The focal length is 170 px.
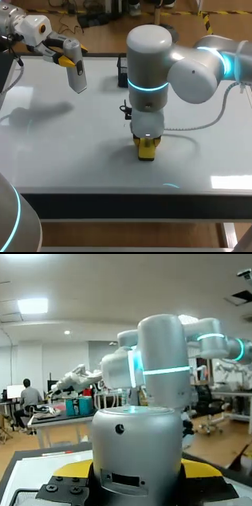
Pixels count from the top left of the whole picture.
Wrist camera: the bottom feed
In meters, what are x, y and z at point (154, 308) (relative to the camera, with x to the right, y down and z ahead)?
(0.608, -1.586, 3.419)

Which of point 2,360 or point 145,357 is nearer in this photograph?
point 145,357

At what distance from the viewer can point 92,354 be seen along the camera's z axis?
16.641 ft

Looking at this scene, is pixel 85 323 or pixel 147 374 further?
pixel 85 323

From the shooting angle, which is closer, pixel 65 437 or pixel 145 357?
pixel 145 357

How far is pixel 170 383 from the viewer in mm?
313

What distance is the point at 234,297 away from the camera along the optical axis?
2.514 m

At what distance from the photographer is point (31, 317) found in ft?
10.610

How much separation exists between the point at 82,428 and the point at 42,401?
1.250 meters

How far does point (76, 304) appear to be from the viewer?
3.058 metres

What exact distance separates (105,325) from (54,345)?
176.4cm

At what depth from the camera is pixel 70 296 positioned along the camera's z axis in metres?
2.677

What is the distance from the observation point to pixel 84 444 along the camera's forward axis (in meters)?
0.740

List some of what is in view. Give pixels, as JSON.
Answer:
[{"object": "probe", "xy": [135, 468]}]

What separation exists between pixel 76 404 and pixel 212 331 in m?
1.356

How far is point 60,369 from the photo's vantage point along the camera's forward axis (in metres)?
4.741

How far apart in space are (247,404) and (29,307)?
4773 mm

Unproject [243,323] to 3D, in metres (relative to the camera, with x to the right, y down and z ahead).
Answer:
(3.309, -1.682, 3.787)
